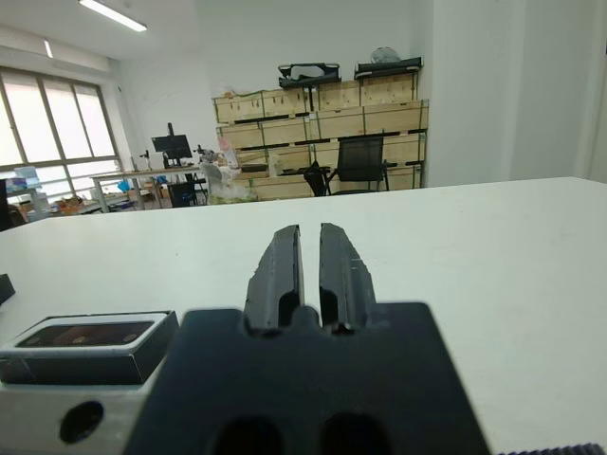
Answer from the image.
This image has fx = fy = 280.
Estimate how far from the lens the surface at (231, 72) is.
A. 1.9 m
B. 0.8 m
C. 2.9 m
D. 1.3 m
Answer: C.
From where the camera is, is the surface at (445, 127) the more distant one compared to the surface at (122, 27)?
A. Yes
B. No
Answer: B.
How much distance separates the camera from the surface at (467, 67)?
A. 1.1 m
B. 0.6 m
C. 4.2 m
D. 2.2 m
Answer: D.
